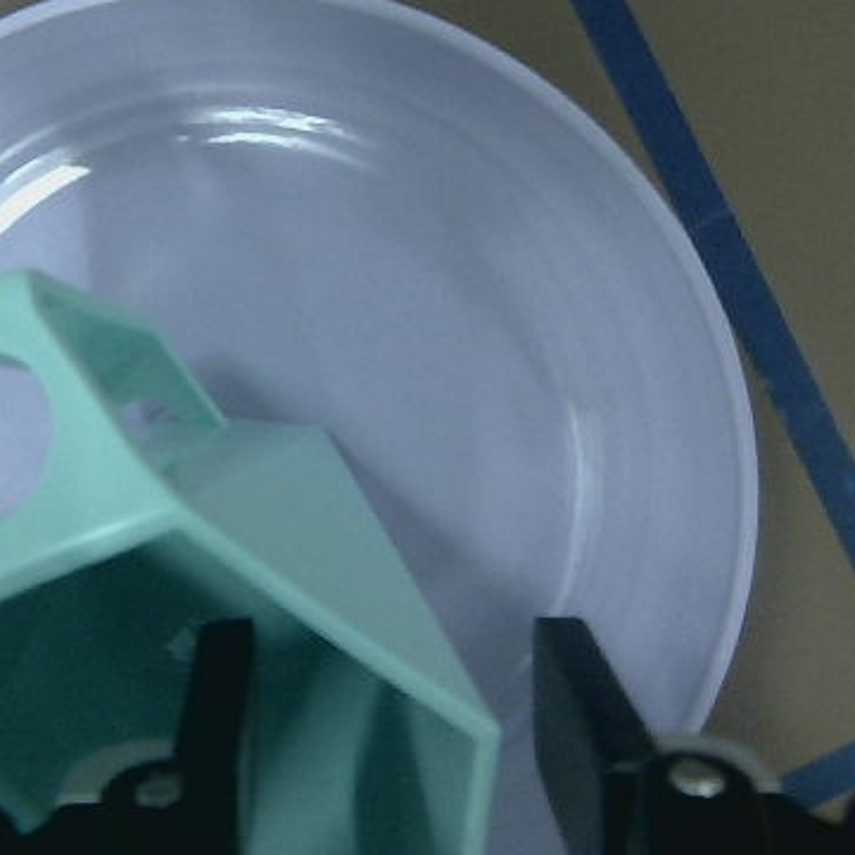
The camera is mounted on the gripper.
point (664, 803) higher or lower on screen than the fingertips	Lower
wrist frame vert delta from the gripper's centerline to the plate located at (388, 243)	Up 5.9 cm
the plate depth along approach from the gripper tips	6.9 cm
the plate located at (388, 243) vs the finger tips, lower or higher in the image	Higher
